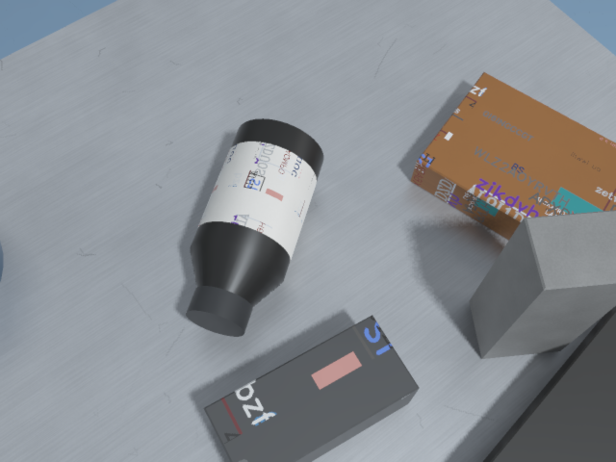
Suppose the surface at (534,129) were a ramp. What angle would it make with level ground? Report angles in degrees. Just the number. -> 0
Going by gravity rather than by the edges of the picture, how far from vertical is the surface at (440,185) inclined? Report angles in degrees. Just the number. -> 0
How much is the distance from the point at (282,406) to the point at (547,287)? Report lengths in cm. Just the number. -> 13
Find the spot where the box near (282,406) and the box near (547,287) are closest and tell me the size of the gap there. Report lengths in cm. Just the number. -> 5
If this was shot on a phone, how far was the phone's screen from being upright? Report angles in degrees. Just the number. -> 64
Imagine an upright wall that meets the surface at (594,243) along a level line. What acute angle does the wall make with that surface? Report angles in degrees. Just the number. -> 90
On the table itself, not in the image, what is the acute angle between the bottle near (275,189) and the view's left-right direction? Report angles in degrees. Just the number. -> 74
